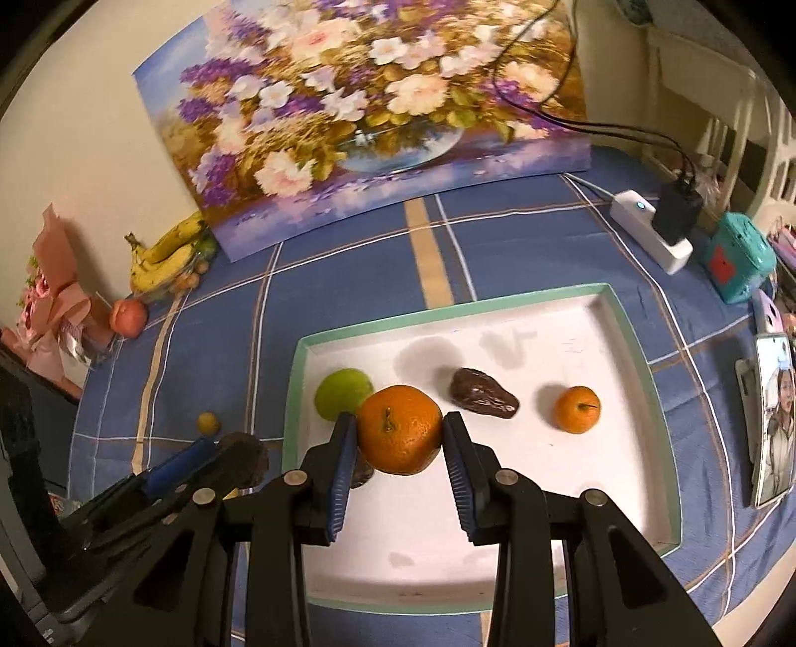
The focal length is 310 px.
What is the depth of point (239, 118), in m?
0.28
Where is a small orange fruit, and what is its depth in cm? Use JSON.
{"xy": [399, 423], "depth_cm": 11.6}
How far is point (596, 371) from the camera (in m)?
0.21
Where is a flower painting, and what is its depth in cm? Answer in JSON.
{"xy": [294, 117], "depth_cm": 29.1}
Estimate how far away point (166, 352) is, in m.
0.38
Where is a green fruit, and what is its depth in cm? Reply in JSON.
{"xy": [344, 389], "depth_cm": 23.1}
